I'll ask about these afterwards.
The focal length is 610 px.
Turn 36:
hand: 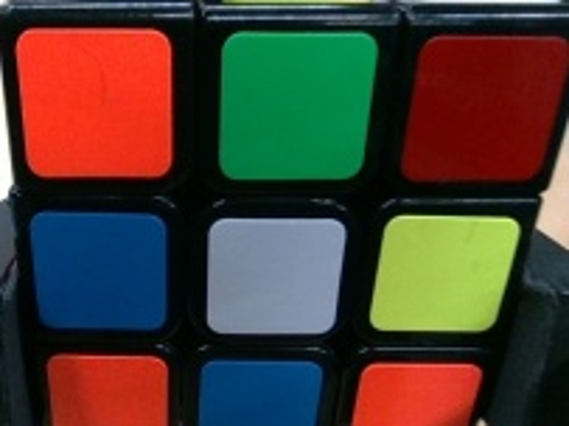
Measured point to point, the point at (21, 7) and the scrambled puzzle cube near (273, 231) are 4 cm apart.
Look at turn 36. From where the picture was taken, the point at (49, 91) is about 6 cm away.
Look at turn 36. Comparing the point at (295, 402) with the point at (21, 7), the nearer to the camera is the point at (21, 7).
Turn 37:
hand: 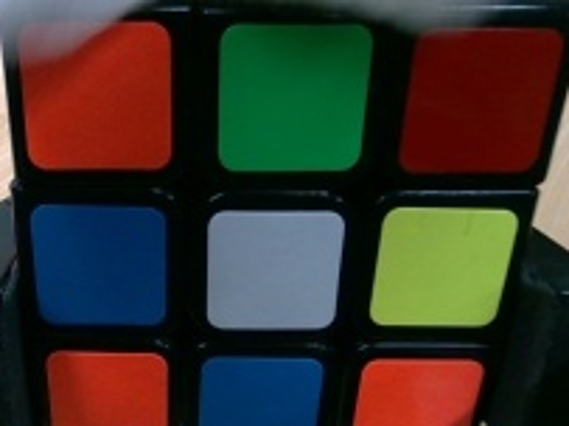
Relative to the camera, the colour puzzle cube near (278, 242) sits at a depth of 8 cm.
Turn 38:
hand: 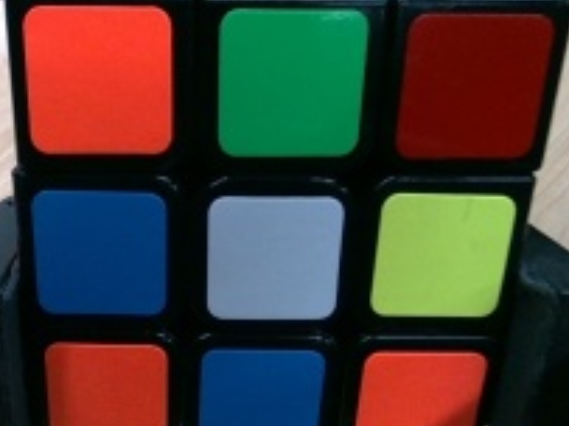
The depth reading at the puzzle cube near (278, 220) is 7 cm.
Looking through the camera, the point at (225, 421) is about 8 cm away.
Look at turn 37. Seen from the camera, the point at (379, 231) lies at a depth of 8 cm.
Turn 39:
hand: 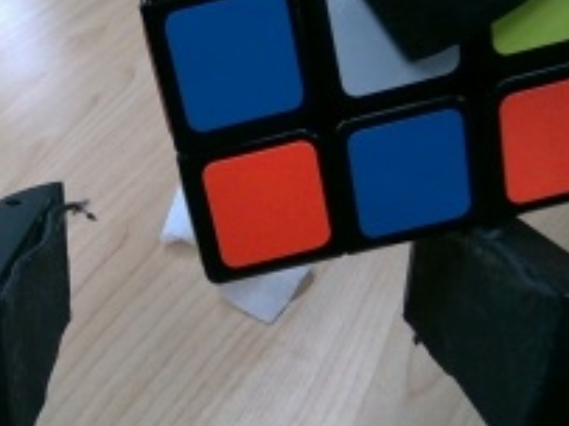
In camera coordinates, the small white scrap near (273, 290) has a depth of 23 cm.
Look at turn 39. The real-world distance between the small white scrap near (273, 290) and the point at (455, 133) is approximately 14 cm.
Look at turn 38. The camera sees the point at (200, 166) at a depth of 7 cm.
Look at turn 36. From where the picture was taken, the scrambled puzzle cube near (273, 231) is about 7 cm away.
